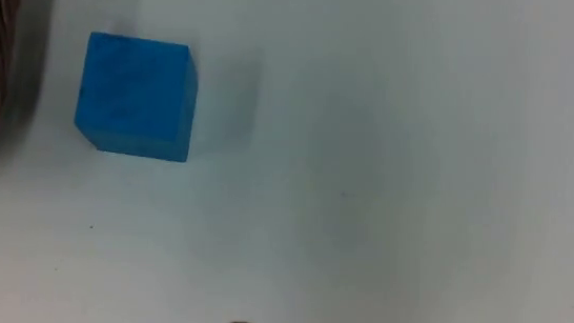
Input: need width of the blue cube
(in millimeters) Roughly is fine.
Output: 61 millimeters
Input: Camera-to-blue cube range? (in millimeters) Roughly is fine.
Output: 315 millimeters
